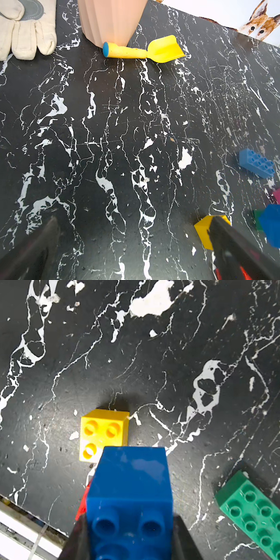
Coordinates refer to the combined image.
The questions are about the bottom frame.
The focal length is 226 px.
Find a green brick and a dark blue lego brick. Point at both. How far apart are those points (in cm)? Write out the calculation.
Green brick: at (259, 521), depth ~ 17.8 cm
Dark blue lego brick: at (130, 507), depth ~ 8.0 cm
Offset in the image plane ~ 11.4 cm
Depth offset = 17.8 - 8.0 = 9.8 cm
Total distance = sqrt(offset in the image plane**2 + depth offset**2) = sqrt(11.4**2 + 9.8**2) = 15.0 cm
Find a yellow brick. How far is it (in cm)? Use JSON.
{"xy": [100, 430], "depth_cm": 16.4}
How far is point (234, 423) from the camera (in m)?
0.192
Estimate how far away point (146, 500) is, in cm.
8.0
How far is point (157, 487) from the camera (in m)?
0.087
